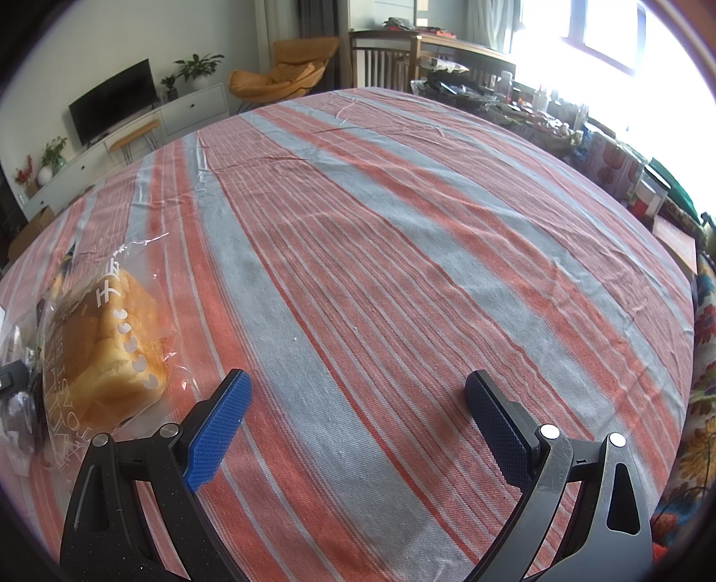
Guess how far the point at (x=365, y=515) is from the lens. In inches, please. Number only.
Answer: 3.2
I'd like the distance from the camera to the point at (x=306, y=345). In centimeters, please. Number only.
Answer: 12.7
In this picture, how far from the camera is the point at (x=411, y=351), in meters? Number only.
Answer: 0.124
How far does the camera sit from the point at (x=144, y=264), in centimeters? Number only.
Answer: 16.4
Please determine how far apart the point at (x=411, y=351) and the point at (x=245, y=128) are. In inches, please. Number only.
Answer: 15.3
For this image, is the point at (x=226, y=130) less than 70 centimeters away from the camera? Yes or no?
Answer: yes
